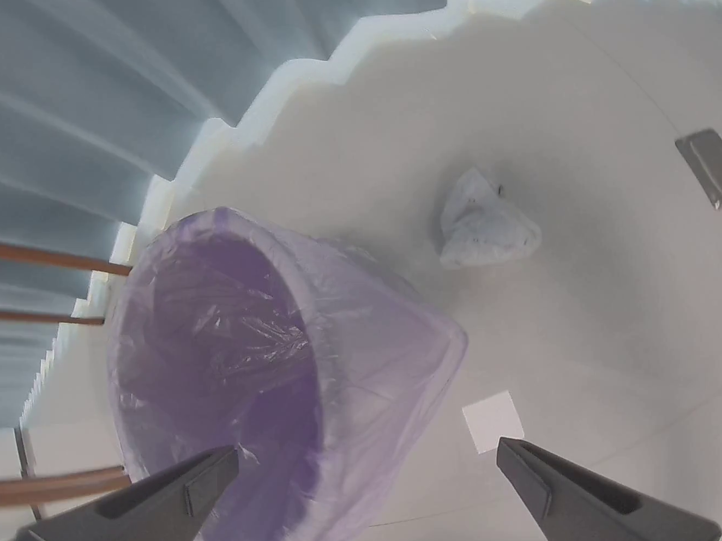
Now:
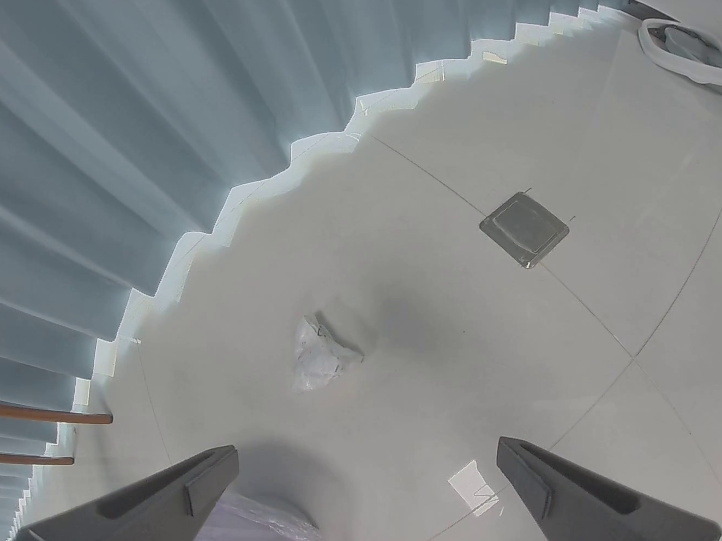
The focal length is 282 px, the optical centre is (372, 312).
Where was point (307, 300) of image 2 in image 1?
[462, 156]
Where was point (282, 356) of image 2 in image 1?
[418, 217]
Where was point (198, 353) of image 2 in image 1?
[289, 200]
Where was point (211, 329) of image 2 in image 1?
[313, 172]
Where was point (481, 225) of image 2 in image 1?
[677, 144]
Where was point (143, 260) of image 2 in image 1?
[232, 80]
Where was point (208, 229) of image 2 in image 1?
[326, 55]
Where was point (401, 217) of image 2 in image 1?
[591, 99]
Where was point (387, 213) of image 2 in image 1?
[574, 90]
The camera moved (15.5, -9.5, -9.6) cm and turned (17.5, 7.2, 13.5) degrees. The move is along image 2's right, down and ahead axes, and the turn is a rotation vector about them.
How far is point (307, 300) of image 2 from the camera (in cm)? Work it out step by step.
Match in image 1: (462, 156)
Lens distortion: too large to triangulate
Depth ≈ 50.5 cm
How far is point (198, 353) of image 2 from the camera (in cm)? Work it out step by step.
Match in image 1: (289, 200)
Lens distortion: too large to triangulate
Depth ≈ 54.0 cm
